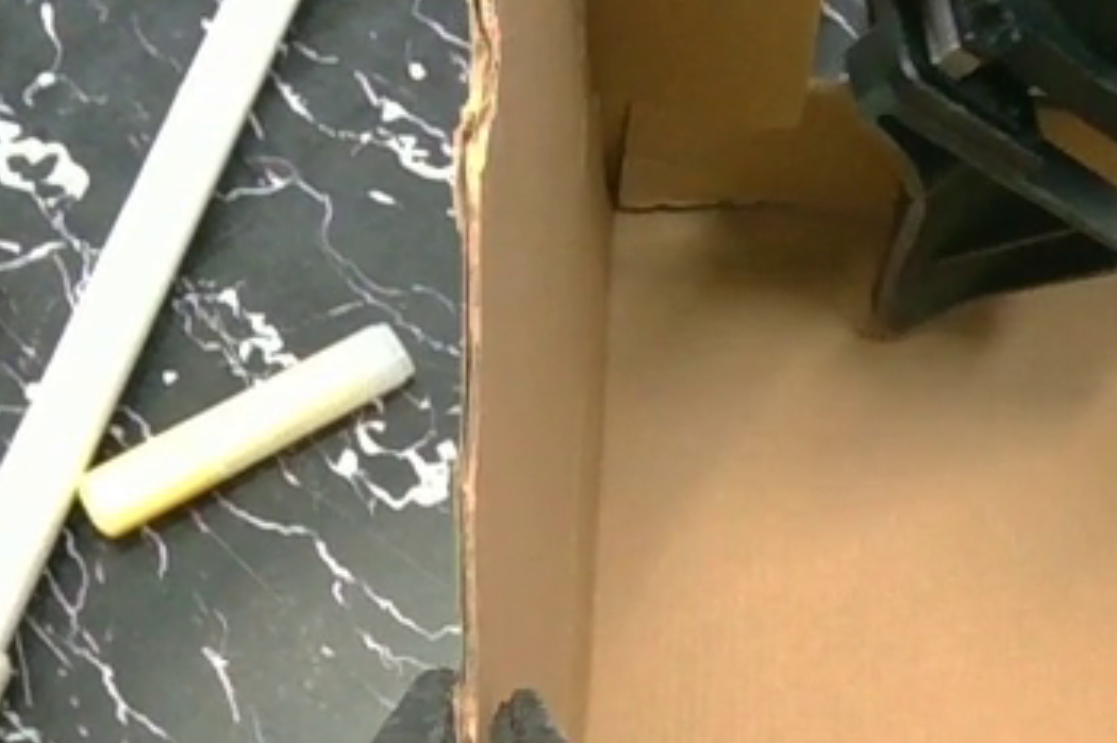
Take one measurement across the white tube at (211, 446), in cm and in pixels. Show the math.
Actual size ≈ 11.7 cm
Edge pixels: (88, 513), (399, 345)
Apparent size = √((399 − 88)² + (513 − 345)²) = 353 px
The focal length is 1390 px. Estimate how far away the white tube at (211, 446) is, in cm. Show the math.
Depth = focal length × actual size / apparent size = 1390 × 11.7 / 353 = 46.1 cm
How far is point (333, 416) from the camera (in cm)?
47.0
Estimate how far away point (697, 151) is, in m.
0.404
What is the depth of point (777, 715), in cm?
40.1
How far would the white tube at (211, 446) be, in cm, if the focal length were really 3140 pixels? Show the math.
Depth = focal length × actual size / apparent size = 3140 × 11.7 / 353 = 104.1 cm
